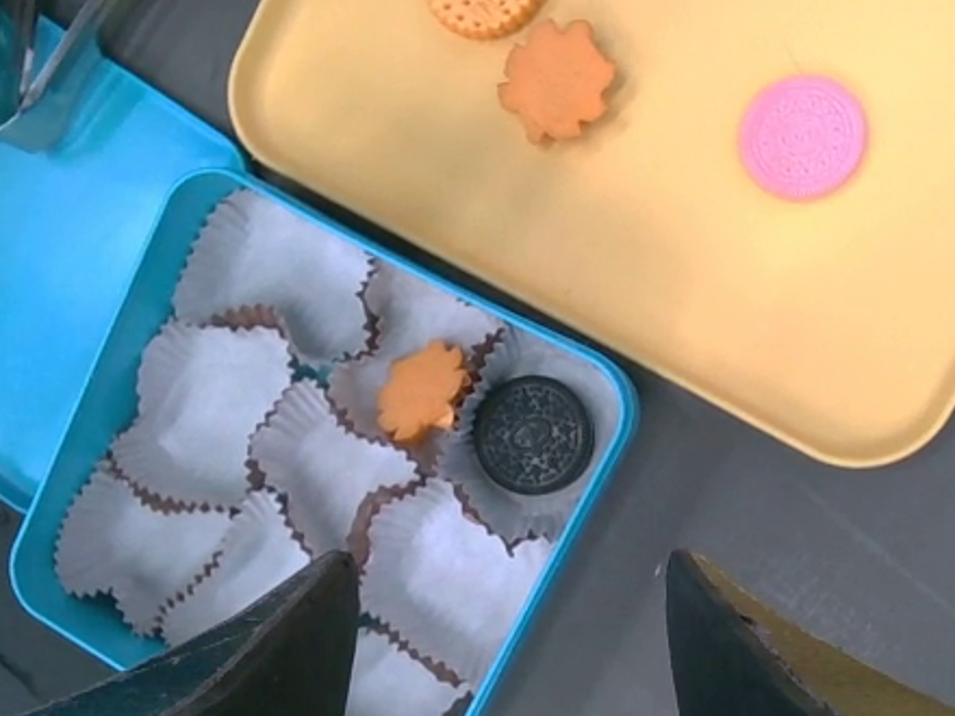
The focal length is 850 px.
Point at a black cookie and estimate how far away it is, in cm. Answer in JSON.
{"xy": [535, 435], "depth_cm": 32.8}
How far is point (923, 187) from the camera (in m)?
0.308
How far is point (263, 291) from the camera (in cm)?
34.9
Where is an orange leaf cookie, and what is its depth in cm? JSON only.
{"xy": [558, 72], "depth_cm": 31.9}
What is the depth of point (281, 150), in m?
0.351
